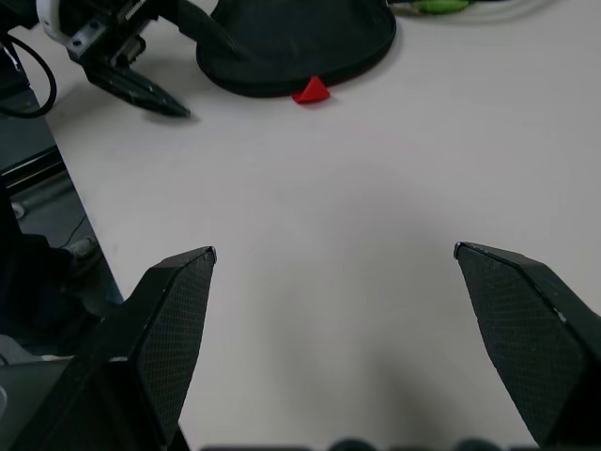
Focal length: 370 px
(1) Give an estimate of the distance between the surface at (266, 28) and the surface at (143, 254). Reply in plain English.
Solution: They're about 0.227 m apart.
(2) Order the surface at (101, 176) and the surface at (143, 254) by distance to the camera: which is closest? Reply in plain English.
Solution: Looks like the surface at (143, 254).
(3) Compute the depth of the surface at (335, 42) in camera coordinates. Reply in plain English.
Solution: Roughly 0.303 m from the viewpoint.
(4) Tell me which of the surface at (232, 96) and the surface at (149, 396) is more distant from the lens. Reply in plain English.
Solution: It would be the surface at (232, 96).
